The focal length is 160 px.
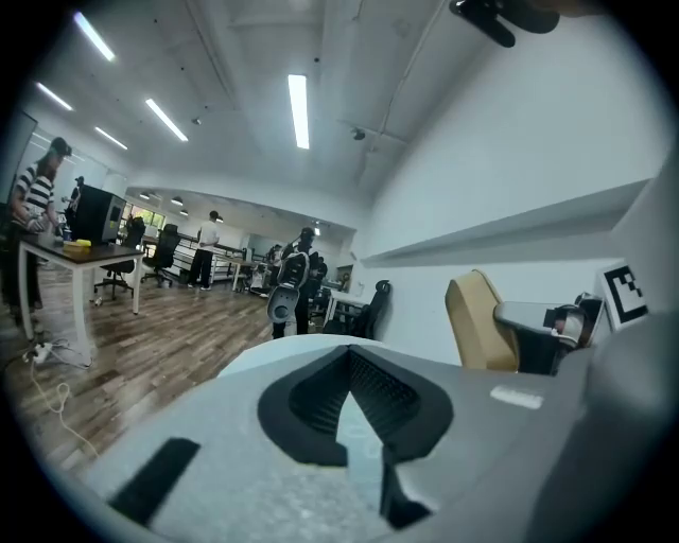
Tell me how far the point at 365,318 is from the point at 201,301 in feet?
9.039

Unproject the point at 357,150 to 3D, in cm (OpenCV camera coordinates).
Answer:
(25.7, -212.1, 240.6)

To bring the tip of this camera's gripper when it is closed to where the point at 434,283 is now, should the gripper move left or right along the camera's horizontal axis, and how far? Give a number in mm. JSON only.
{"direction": "right", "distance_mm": 704}

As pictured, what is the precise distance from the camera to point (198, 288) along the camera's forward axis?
2.720 meters

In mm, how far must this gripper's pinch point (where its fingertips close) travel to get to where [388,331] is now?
1712

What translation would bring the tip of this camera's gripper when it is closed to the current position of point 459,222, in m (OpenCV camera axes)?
(0.672, -0.337, 0.674)

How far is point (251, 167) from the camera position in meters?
3.120

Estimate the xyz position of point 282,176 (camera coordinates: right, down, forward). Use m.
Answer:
(-1.362, -2.168, 3.234)

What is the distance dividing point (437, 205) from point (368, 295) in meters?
1.852

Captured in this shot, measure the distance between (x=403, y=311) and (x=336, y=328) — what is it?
0.886 meters

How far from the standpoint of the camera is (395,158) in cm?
221.6

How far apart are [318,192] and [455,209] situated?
312.0 centimetres

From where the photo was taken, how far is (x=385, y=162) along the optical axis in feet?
7.812

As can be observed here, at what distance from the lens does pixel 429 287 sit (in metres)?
1.192

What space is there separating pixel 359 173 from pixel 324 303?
9.530 ft

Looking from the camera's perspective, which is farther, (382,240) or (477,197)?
(382,240)

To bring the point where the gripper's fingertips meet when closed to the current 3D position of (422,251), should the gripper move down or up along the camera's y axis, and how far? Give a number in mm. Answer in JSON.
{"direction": "up", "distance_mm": 233}

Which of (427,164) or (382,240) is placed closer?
(427,164)

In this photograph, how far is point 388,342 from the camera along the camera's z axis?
1559mm

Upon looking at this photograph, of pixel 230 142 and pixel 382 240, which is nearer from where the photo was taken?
pixel 382 240

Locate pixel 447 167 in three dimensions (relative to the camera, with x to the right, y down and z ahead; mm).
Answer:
(799, -795, 965)

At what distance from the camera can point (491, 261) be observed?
68.3 cm

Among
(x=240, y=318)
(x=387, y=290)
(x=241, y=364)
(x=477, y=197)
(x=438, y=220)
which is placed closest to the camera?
(x=241, y=364)

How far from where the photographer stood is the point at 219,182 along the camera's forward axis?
3064mm

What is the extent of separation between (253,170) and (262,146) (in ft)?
2.001

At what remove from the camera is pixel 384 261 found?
7.646 feet

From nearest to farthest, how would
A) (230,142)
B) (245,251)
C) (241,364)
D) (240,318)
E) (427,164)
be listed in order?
(241,364), (427,164), (240,318), (230,142), (245,251)
